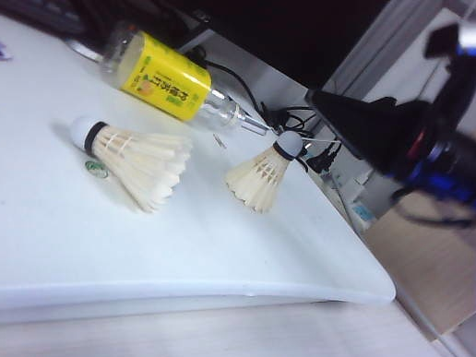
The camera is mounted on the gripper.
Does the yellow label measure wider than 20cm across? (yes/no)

no

